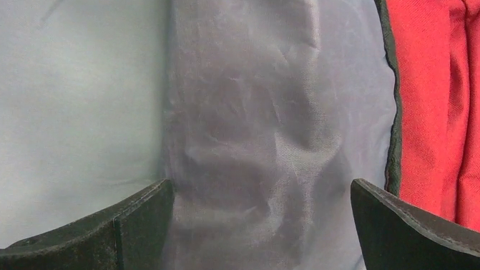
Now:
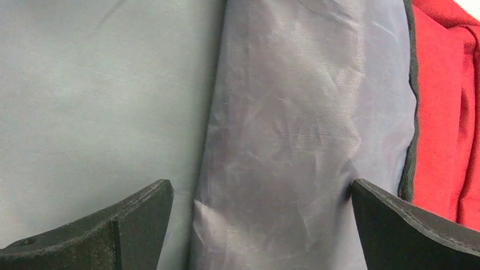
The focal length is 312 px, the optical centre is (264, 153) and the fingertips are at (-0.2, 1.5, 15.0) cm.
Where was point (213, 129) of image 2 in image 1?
[169, 114]
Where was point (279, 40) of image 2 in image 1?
[228, 20]
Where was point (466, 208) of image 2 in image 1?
[466, 186]
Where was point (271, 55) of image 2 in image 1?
[221, 35]
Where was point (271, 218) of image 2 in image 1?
[237, 202]
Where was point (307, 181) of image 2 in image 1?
[270, 163]
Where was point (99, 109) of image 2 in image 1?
[53, 101]
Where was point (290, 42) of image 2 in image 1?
[239, 21]
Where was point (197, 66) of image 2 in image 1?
[149, 53]
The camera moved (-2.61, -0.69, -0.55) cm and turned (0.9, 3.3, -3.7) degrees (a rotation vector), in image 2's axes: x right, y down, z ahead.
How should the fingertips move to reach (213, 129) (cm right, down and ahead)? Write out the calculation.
Match in image 1: (169, 114)
Lens distortion: small
Corrected for the turn = (169, 114) rotated by (-0.9, -3.3, 3.7) degrees = (152, 112)
Disparity in x = 152 − 213 = -61 px
Pixels from centre = 152 − 264 = -112 px
Depth = (focal length × move right − pixels from centre × move ahead) / disparity = (312 × (-2.61) − (-112) × (-0.55)) / (-61) = (-814.32 − 61.6) / (-61) = -875.92 / (-61) = 14.4 cm
Right of the camera = (x − centre x) × depth / focal length = (213 − 264) × 14.4 / 312 = -2.4 cm
Down from the camera = (y − centre y) × depth / focal length = (129 − 153) × 14.4 / 312 = -1.1 cm
Offset = (right, down, depth) − fingertips = (-2.4, -1.1, 14.4) − (-0.2, 1.5, 15.0) = (-2.2, -2.6, -0.6) cm
Between the fingers? no
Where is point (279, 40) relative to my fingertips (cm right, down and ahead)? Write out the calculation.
Match in image 1: (228, 20)
Lens distortion: small
Corrected for the turn = (228, 20) rotated by (-0.9, -3.3, 3.7) degrees = (219, 22)
Disparity in x = 219 − 279 = -60 px
Pixels from centre = 219 − 264 = -45 px
Depth = (focal length × move right − pixels from centre × move ahead) / disparity = (312 × (-2.61) − (-45) × (-0.55)) / (-60) = (-814.32 − 24.75) / (-60) = -839.07 / (-60) = 14.0 cm
Right of the camera = (x − centre x) × depth / focal length = (279 − 264) × 14.0 / 312 = 0.7 cm
Down from the camera = (y − centre y) × depth / focal length = (40 − 153) × 14.0 / 312 = -5.1 cm
Offset = (right, down, depth) − fingertips = (0.7, -5.1, 14.0) − (-0.2, 1.5, 15.0) = (0.9, -6.6, -1.0) cm
Between the fingers? no
